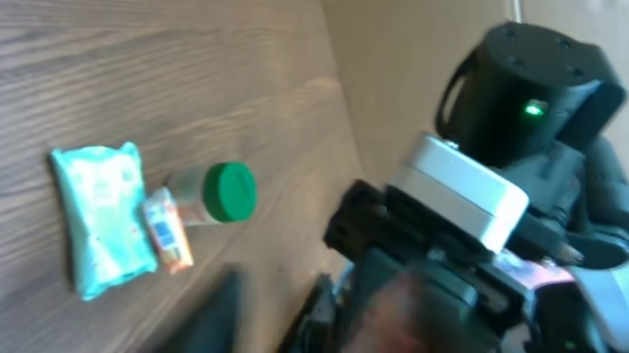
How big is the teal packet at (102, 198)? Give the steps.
Actual size ~ 12.7 cm
Edges: (93, 145), (119, 283)
Apparent size = sqrt((119 - 93)**2 + (283 - 145)**2) = 140 px
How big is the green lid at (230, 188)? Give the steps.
Actual size ~ 6.1 cm
Edges: (230, 163), (230, 221)
Apparent size = 221 - 163 = 58 px
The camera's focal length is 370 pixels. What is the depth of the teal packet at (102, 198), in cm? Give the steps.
Depth = focal length * actual size / apparent size = 370 * 12.7 / 140 = 33.6 cm
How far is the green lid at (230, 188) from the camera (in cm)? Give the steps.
Depth = focal length * actual size / apparent size = 370 * 6.1 / 58 = 38.9 cm
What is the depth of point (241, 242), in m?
0.52
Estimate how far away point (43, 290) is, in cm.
29.1
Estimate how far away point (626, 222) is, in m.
0.21
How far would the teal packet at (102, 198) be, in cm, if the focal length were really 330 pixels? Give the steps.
Depth = focal length * actual size / apparent size = 330 * 12.7 / 140 = 29.9 cm
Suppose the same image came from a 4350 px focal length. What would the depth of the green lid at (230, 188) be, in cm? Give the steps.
Depth = focal length * actual size / apparent size = 4350 * 6.1 / 58 = 457.5 cm
